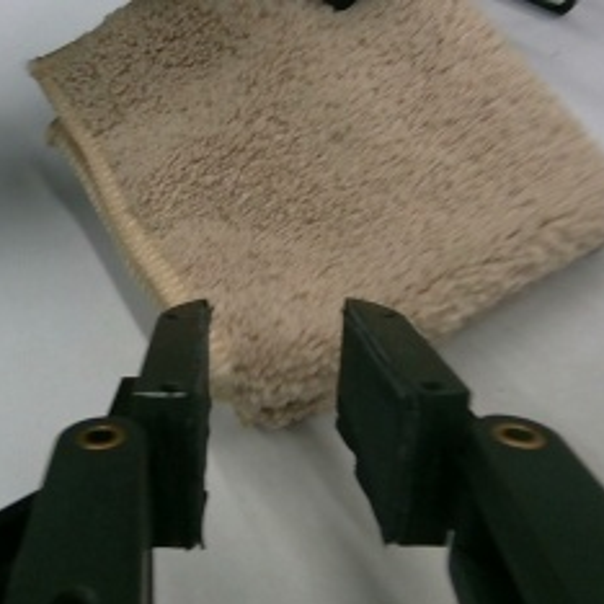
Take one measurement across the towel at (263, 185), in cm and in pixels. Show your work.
True size: about 13.0 cm
Opposite edges: (134, 265), (502, 40)
Size in pixels = sqrt((502 - 134)^2 + (265 - 40)^2) = 431 px
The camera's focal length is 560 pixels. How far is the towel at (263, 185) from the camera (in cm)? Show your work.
Depth = focal length * true size / size in pixels = 560 * 13.0 / 431 = 16.9 cm
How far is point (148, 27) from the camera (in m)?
0.19
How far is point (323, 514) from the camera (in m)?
0.13
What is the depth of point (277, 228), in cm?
16.1
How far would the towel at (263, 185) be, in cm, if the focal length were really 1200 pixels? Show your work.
Depth = focal length * true size / size in pixels = 1200 * 13.0 / 431 = 36.2 cm
